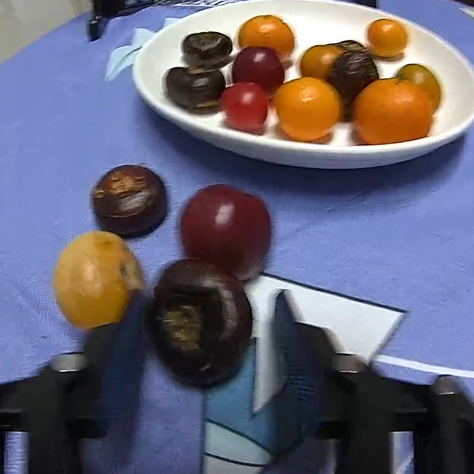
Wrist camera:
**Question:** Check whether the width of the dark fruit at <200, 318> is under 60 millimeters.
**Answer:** yes

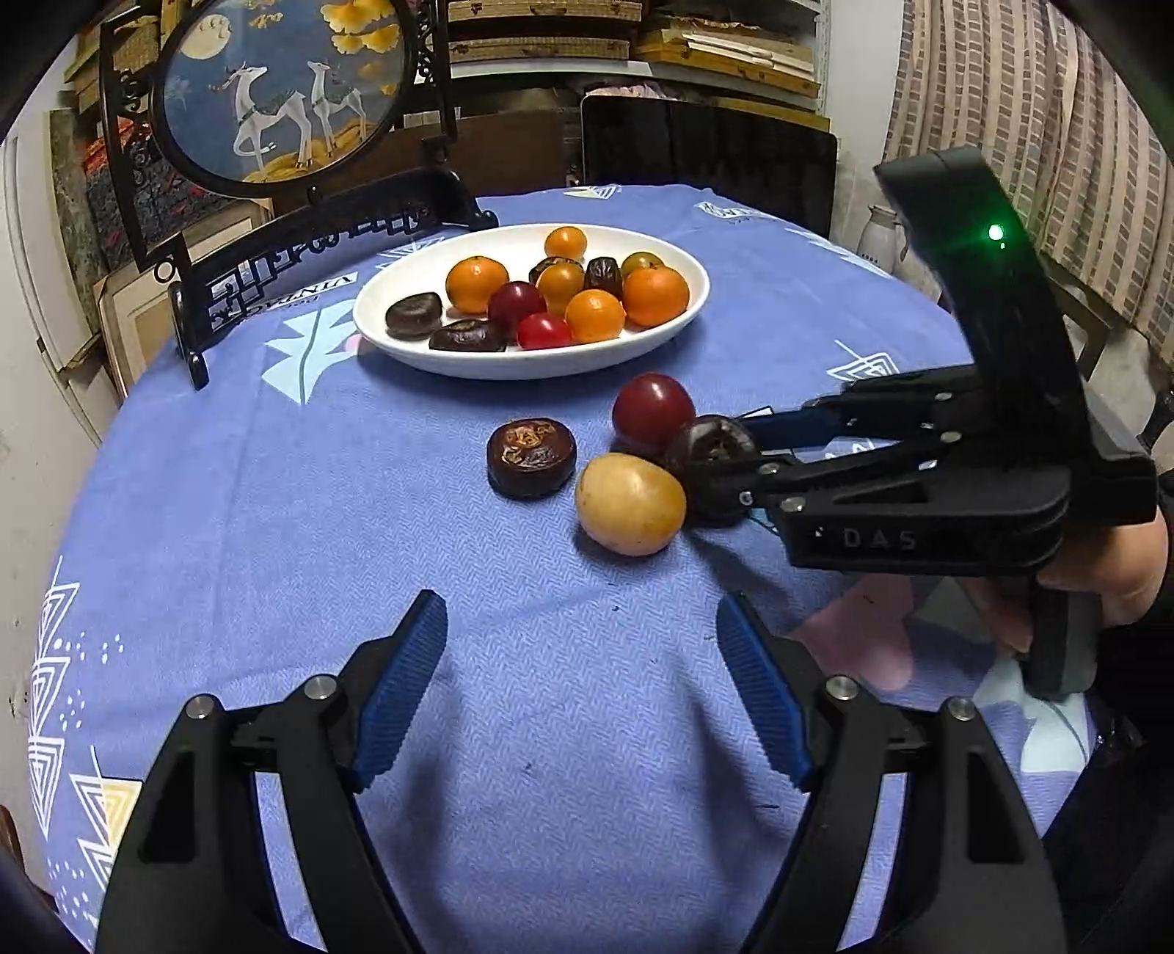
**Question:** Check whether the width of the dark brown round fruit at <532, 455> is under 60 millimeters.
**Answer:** yes

